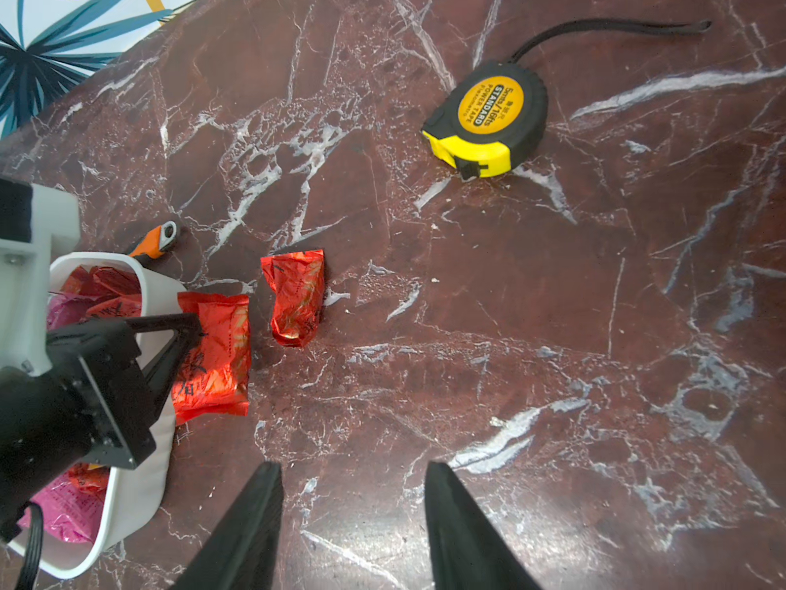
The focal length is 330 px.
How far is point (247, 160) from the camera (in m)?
0.347
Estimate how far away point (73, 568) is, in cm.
25.6
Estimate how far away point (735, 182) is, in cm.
20.0
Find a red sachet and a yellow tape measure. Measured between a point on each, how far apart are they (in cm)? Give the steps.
Red sachet: at (294, 275), depth ≈ 27.4 cm
Yellow tape measure: at (485, 127), depth ≈ 22.4 cm
Difference across the image ≈ 16.4 cm
Depth difference = 27.4 - 22.4 = 5.0 cm
Straight-line distance = √(difference across the image² + depth difference²) = √(16.4² + 5.0²) = 17.1 cm
